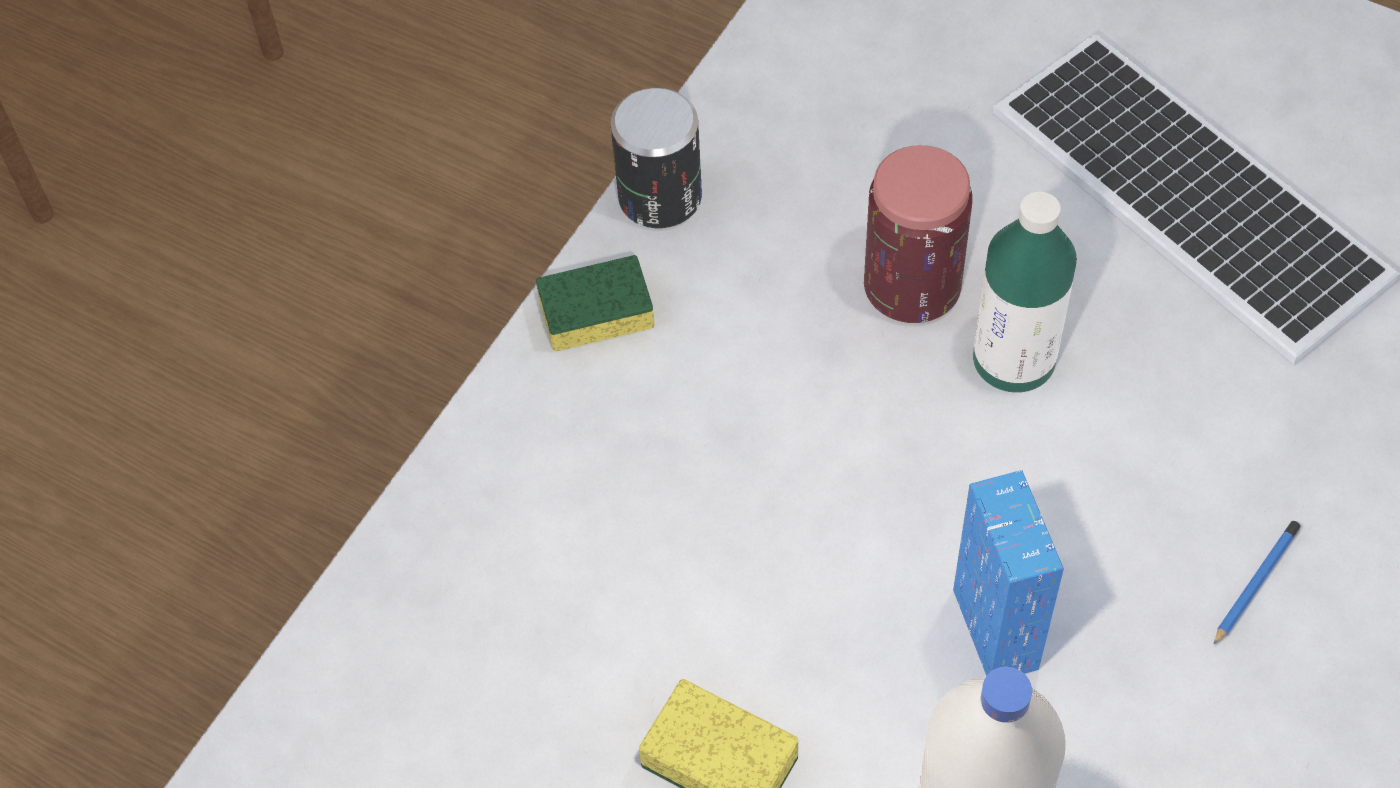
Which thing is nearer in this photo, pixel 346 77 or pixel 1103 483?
pixel 1103 483

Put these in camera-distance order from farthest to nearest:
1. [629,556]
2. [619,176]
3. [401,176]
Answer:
[401,176] > [619,176] > [629,556]

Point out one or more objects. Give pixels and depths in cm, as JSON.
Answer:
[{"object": "keyboard", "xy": [1197, 197], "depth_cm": 183.9}, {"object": "pencil", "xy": [1257, 580], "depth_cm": 165.3}]

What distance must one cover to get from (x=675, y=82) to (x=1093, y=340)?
45.84 inches

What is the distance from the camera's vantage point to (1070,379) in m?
1.76

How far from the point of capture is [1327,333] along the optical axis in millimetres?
1770

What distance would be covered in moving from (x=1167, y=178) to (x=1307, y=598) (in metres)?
0.41

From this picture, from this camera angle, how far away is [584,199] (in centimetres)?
272.9

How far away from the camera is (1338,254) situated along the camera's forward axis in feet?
5.93

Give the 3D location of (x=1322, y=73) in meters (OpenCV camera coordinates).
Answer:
(0.566, -0.292, 1.930)

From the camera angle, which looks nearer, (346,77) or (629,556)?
(629,556)

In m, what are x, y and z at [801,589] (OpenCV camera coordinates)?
(0.080, 0.154, 1.671)

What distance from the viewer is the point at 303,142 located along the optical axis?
9.164 ft

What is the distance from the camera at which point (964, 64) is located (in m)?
1.95

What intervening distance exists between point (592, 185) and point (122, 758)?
0.93 metres

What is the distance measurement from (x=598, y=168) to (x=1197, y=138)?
105.3cm

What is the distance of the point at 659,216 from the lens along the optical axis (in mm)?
1840

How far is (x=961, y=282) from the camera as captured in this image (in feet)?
5.88
